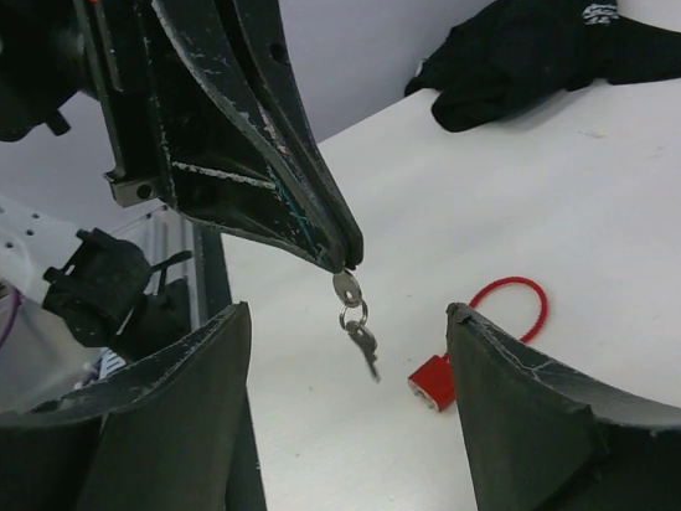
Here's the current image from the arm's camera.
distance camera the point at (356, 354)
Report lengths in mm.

The estimated depth of the point at (356, 354) from the camera is 429 mm.

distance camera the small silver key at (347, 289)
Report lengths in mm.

The estimated depth of the small silver key at (347, 289) from the camera is 168 mm.

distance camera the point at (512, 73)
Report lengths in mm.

The estimated depth of the point at (512, 73) from the camera is 526 mm.

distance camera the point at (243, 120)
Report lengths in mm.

The estimated depth of the point at (243, 120) from the camera is 157 mm.

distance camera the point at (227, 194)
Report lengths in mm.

The estimated depth of the point at (227, 194) from the camera is 189 mm.

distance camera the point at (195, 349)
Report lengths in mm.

The estimated depth of the point at (195, 349) from the camera is 104 mm.

